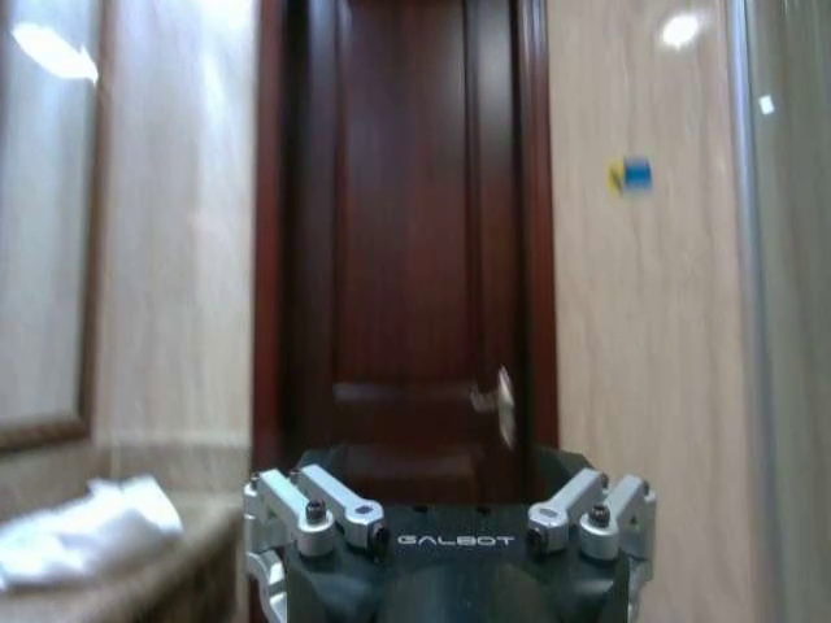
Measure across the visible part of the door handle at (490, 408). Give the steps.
Actual size ~ 10.2 cm
Edges: (476, 410), (514, 407)
Size in the image = sqrt((514 - 476)**2 + (410 - 407)**2) = 38 px
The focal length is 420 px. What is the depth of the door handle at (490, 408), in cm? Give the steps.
Distance = focal length * actual size / size in the image = 420 * 10.2 / 38 = 112.7 cm
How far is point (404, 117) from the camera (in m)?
1.233
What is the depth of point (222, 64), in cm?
115.2
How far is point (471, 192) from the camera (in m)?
1.209
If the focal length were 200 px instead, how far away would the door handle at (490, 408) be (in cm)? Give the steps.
Distance = focal length * actual size / size in the image = 200 * 10.2 / 38 = 53.7 cm
